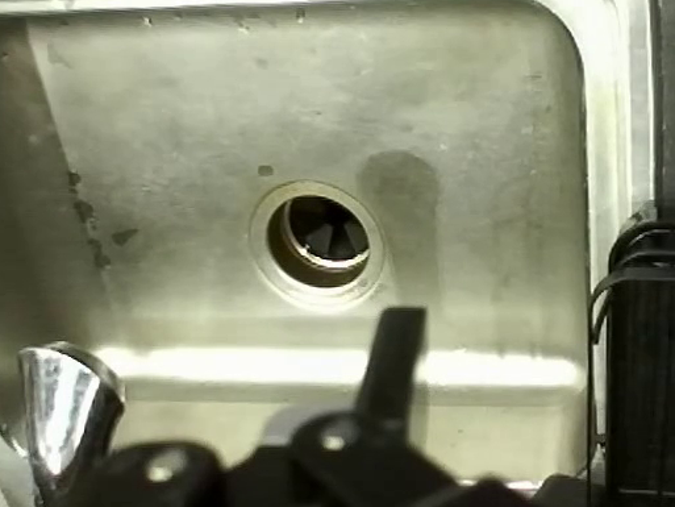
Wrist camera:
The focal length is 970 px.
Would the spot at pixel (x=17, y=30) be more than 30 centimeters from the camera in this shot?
Yes
